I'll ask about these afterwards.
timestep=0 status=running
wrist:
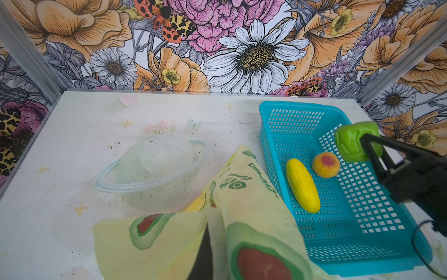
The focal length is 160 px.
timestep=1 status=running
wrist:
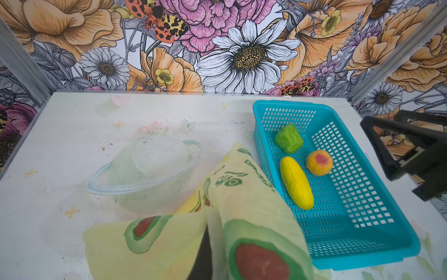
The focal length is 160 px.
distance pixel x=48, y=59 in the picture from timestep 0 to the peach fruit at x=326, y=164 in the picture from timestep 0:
82.2cm
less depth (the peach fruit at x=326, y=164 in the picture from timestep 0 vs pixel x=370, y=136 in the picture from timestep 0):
pixel x=370, y=136 in the picture from timestep 0
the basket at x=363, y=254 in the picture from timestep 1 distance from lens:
26.3cm
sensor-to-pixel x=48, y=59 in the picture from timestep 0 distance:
45.0cm
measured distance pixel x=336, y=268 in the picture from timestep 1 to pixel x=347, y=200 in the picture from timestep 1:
21.8cm
